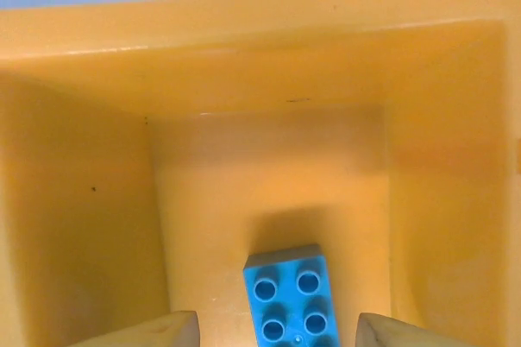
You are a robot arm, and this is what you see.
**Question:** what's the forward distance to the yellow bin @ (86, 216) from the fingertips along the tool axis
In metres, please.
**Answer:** 0.014 m.

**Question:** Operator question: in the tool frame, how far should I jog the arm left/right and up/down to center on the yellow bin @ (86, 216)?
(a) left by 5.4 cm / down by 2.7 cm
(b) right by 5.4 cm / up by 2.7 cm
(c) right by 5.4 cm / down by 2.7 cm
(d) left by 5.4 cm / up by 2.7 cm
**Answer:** (d)

